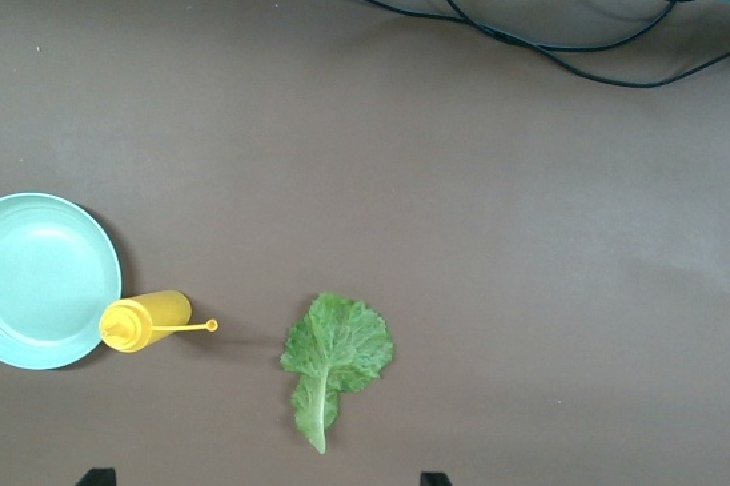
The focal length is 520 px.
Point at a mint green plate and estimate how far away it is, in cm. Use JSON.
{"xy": [32, 261], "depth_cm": 58.9}
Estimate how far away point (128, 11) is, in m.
0.570
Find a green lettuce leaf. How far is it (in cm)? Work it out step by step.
Pixel: (340, 344)
Endpoints: (295, 407), (368, 307)
Span in the image = sqrt((368 - 295)^2 + (407 - 307)^2) = 124 px
Actual span ≈ 13.9 cm
Distance from the camera = focal length * actual span / span in the image = 520 * 13.9 / 124 = 58.3 cm
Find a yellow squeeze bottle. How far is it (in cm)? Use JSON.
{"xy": [136, 321], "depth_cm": 44.7}
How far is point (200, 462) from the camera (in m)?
0.611
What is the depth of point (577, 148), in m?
0.569
